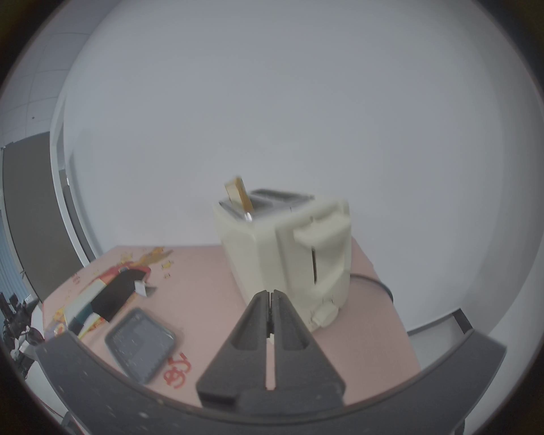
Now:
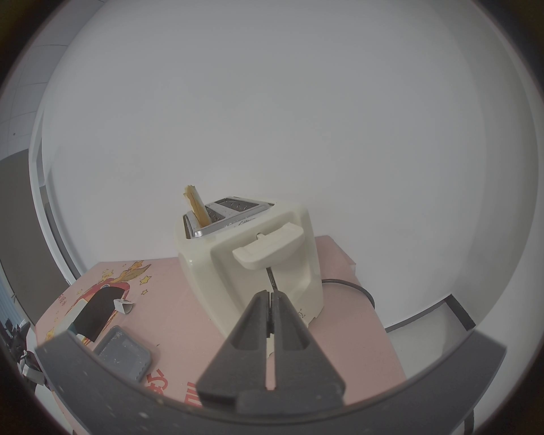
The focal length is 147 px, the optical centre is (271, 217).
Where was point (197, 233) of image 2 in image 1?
[246, 216]
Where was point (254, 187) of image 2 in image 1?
[285, 182]
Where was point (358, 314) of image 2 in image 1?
[379, 308]
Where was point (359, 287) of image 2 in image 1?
[380, 284]
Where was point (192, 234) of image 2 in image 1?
[240, 219]
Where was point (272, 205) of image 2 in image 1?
[312, 196]
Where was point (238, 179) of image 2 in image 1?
[270, 174]
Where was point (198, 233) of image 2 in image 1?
[247, 216]
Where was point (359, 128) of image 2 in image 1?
[387, 134]
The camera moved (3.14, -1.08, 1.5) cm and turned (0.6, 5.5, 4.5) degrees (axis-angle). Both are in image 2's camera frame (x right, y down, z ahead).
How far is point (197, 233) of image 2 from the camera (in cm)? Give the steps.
Match in image 1: (246, 216)
Lens distortion: too large to triangulate
Estimated depth ≈ 13.2 cm
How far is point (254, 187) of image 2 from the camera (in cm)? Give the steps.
Match in image 1: (285, 182)
Lens distortion: small
Corrected for the turn = (285, 182) rotated by (-0.6, -5.5, -4.5) degrees = (268, 183)
Shift in x = 268 − 254 = 14 px
Pixels from centre = 268 − 271 = -3 px
Depth = (focal length × move right − pixels from centre × move ahead) ÷ shift = (147 × 3.14 − (-3) × 1.5) ÷ 14 = (461.58 − (-4.5)) ÷ 14 = 466.08 ÷ 14 = 33.3 cm
